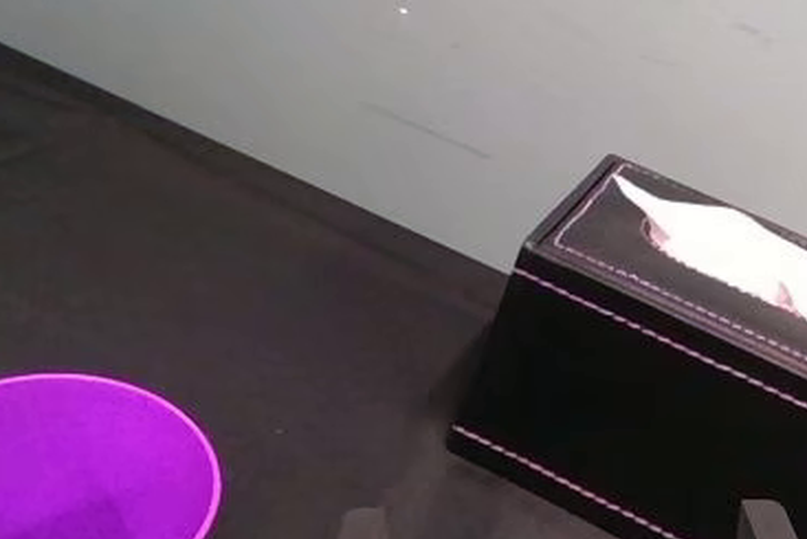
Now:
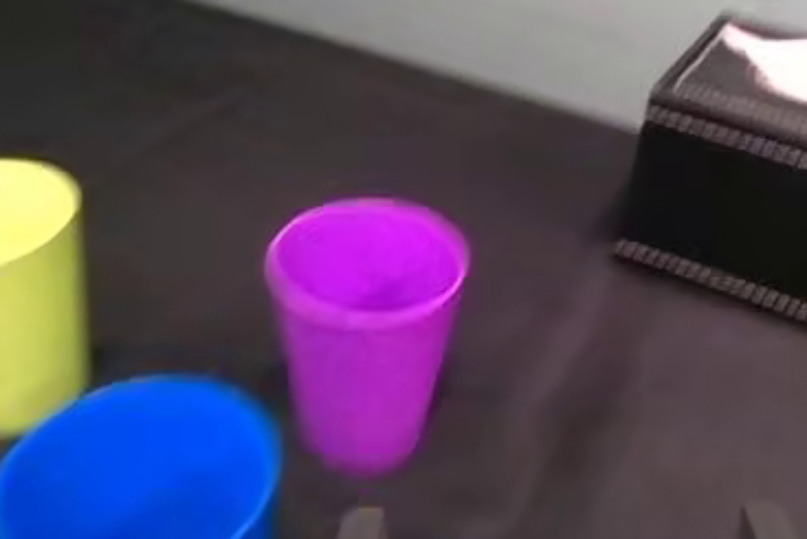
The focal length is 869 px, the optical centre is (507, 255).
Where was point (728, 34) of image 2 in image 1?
[619, 183]
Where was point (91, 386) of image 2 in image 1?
out of view
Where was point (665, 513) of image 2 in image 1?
out of view
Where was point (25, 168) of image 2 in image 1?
out of view
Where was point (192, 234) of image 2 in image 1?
out of view
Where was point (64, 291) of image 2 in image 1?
out of view
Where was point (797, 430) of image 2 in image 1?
out of view
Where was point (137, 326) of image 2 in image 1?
out of view
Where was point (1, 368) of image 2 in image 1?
out of view
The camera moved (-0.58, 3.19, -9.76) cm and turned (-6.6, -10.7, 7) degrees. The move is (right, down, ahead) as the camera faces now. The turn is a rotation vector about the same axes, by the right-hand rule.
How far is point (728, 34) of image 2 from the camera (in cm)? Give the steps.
In image 1: (619, 183)
Lens distortion: small
Corrected for the turn = (619, 183) rotated by (6.6, 10.7, -7) degrees = (777, 51)
Shift in x = 777 - 728 = 49 px
Pixels from centre = 777 - 507 = 270 px
Depth = (focal length * move right - pixels from centre * move ahead) / shift = (869 * (-0.58) - 270 * (-9.76)) / 49 = (-504.02 - (-2635.2)) / 49 = 2131.18 / 49 = 43.5 cm
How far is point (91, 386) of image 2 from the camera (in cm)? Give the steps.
In image 1: out of view, so can't triangulate
Depth ≈ 33.6 cm
